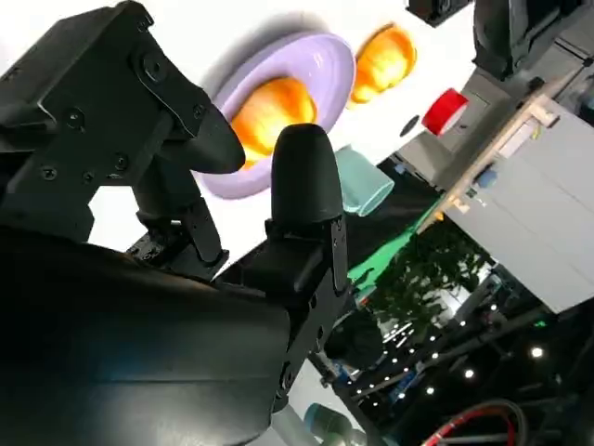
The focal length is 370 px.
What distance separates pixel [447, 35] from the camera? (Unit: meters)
0.538 m
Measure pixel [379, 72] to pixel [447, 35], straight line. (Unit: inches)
9.0 in
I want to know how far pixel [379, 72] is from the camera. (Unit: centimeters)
39.6 cm
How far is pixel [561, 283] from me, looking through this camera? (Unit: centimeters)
218.6 cm
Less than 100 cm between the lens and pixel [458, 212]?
No
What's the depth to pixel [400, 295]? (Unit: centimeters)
378.7 cm
